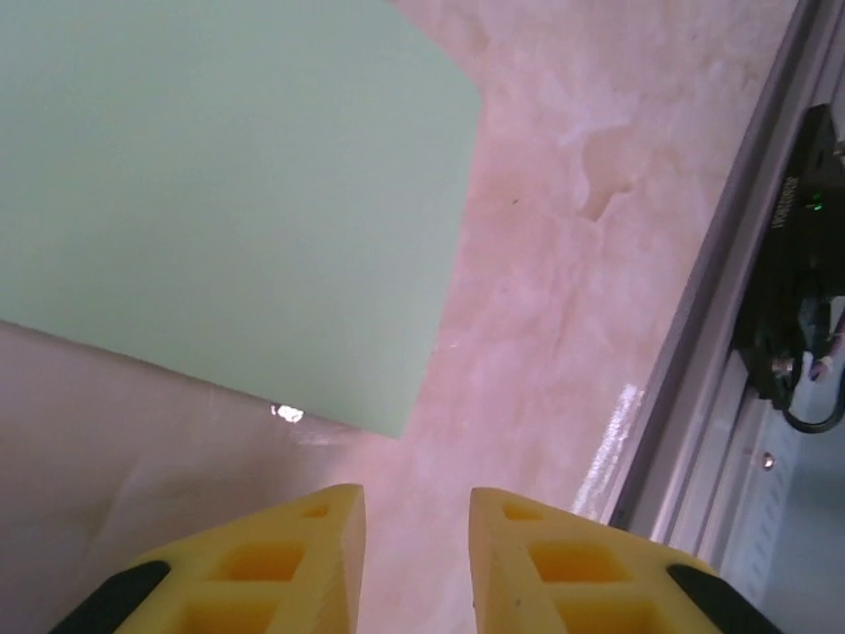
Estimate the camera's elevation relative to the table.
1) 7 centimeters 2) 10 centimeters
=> 2
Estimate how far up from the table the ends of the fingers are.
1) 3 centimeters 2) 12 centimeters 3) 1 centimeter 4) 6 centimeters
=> 1
